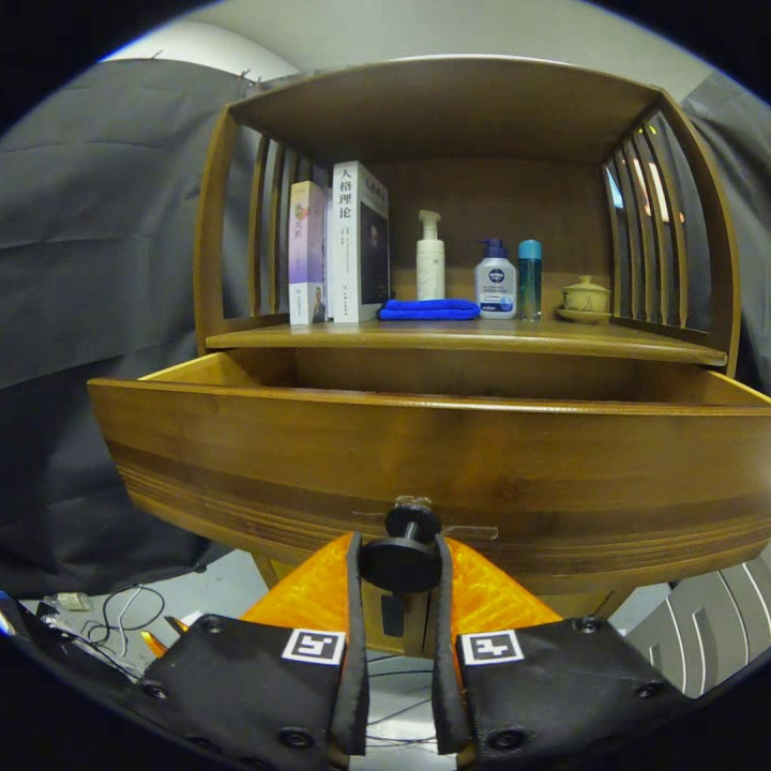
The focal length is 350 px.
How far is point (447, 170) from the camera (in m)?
0.519
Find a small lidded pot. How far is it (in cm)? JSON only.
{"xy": [585, 298], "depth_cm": 45.1}
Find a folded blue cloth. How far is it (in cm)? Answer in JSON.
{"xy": [428, 310], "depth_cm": 46.1}
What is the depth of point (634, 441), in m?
0.137
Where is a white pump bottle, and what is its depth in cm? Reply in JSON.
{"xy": [429, 257], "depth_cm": 48.7}
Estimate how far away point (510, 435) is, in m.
0.147
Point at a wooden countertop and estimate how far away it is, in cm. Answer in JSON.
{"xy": [602, 339], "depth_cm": 27.8}
